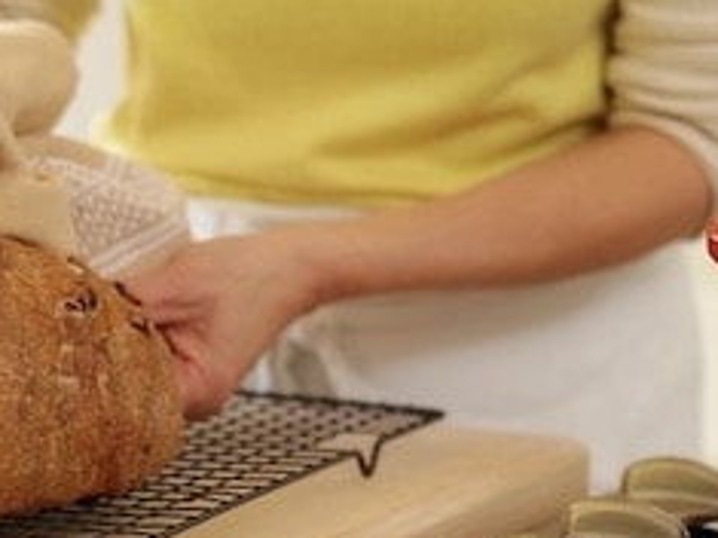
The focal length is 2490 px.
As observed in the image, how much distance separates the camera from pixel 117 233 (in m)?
1.07

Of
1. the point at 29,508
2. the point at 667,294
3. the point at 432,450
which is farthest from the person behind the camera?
the point at 667,294

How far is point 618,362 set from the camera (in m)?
1.34

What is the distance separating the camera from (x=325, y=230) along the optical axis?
119 centimetres

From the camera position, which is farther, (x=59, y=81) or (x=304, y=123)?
(x=304, y=123)

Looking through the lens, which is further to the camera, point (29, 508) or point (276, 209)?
point (276, 209)

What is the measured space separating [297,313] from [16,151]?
215 millimetres

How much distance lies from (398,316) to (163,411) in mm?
350

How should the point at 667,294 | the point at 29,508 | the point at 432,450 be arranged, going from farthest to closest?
the point at 667,294
the point at 432,450
the point at 29,508

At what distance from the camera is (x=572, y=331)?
133cm

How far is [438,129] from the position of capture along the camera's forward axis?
1282mm

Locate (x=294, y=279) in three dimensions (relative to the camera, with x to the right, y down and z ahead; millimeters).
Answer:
(-30, 5, 1159)

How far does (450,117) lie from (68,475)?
1.33ft

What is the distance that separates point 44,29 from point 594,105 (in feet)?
1.09

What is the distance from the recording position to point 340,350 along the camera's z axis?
1318 millimetres

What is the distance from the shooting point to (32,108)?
106 centimetres

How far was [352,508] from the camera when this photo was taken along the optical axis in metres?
1.00

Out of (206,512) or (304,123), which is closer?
(206,512)

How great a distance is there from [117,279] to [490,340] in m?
0.31

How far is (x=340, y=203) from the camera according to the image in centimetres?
129

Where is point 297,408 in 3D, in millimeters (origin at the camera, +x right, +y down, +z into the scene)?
(-29, 66, 1178)

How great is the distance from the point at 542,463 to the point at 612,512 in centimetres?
16

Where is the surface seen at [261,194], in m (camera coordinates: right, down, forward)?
(-0.05, -0.04, 1.31)
